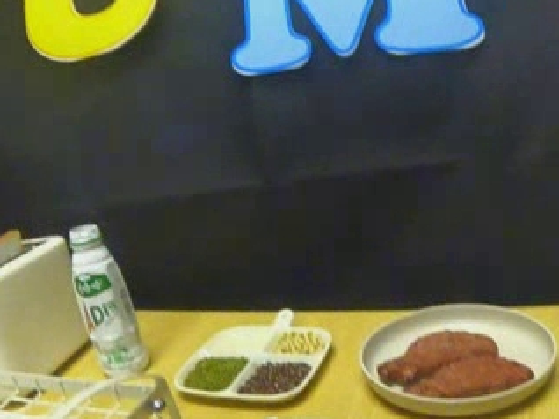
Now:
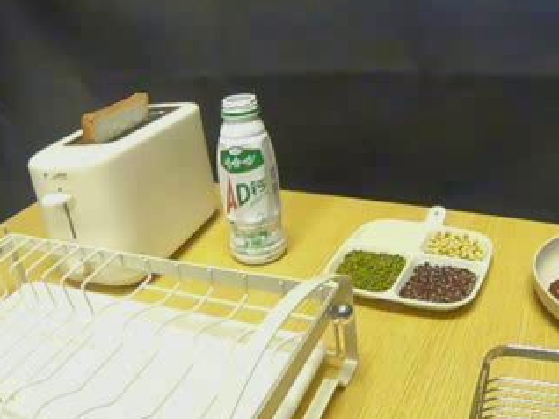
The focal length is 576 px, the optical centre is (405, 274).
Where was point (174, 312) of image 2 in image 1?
[32, 418]
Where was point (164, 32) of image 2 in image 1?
[41, 169]
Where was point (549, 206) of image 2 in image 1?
[399, 295]
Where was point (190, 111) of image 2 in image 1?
[56, 244]
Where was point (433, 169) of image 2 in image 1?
[291, 275]
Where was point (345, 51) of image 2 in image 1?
[193, 170]
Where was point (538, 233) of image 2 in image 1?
[377, 321]
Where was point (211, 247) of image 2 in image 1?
[88, 366]
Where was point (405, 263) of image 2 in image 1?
[247, 363]
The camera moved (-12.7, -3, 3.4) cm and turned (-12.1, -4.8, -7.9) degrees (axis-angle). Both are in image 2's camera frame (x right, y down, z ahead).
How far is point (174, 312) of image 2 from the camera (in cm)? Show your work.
In image 1: (32, 418)
Lens distortion: too large to triangulate
Depth ≈ 51.8 cm
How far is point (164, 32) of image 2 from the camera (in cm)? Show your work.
In image 1: (41, 169)
Lens distortion: too large to triangulate
Depth ≈ 74.7 cm
